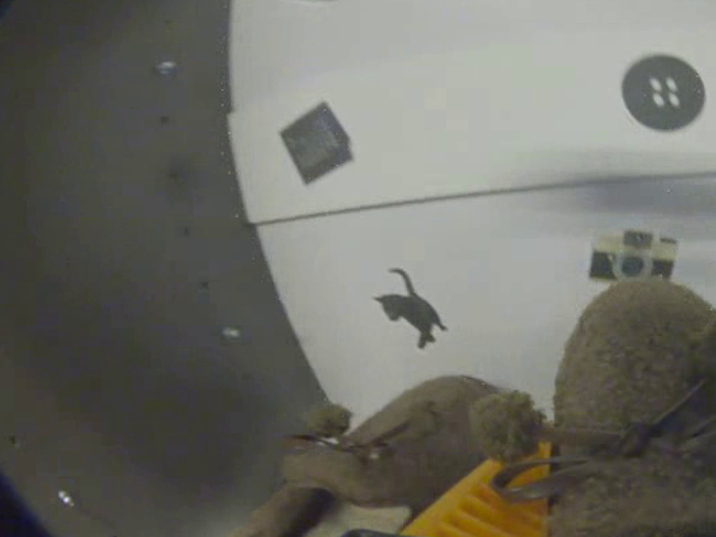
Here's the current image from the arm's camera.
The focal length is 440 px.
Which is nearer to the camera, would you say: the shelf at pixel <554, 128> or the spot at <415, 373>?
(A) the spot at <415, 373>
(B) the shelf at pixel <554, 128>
B

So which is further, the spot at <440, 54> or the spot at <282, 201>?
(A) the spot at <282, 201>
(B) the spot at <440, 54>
A

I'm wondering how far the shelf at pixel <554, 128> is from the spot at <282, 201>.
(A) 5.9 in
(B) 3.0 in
A

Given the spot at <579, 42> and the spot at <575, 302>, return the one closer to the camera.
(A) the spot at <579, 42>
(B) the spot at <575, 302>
A

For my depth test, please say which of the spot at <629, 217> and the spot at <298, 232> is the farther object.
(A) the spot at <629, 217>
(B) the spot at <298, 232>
B

